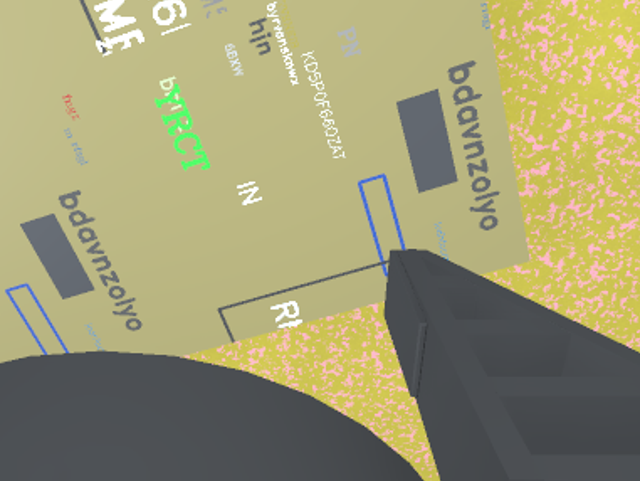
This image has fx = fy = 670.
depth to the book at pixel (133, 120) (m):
0.147
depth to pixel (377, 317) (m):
0.218
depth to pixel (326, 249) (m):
0.169
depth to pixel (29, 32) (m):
0.134
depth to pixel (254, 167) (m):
0.155
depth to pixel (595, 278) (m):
0.218
